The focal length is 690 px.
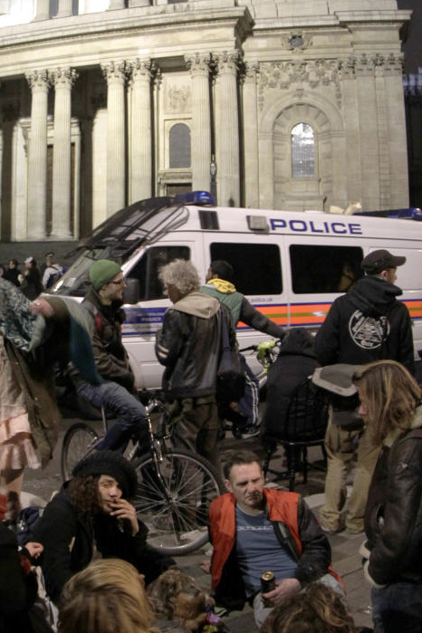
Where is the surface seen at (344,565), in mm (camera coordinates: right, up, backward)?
(896, -1699, -5023)

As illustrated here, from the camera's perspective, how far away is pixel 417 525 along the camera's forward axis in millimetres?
3376

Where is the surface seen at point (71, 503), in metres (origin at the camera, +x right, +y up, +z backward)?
(-0.74, -0.98, -3.65)

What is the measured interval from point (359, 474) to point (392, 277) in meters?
1.70

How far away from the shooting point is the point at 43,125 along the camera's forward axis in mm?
31448

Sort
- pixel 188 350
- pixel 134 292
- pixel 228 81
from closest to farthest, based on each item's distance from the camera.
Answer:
pixel 188 350, pixel 134 292, pixel 228 81

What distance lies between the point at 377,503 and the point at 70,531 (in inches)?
60.4

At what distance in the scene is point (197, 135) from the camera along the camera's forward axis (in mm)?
29886

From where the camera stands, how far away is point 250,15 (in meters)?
31.1

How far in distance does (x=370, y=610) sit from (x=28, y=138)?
33748 mm

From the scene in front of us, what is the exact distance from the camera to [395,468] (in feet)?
11.2

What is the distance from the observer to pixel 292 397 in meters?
5.78

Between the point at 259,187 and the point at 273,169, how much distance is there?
1.20 meters

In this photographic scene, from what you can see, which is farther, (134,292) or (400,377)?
(134,292)

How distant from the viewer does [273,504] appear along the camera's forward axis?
12.5 feet

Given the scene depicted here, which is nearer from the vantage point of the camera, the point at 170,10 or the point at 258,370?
the point at 258,370

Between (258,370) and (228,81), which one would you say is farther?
(228,81)

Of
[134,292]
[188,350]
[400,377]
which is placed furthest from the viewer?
[134,292]

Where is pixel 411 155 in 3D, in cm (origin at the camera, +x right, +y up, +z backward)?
(1413, 1159, -5064)

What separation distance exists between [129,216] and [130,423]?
7.25 meters

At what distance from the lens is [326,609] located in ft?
7.71

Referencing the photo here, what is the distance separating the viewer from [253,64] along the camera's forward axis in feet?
104

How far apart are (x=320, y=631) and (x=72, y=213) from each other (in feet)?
109
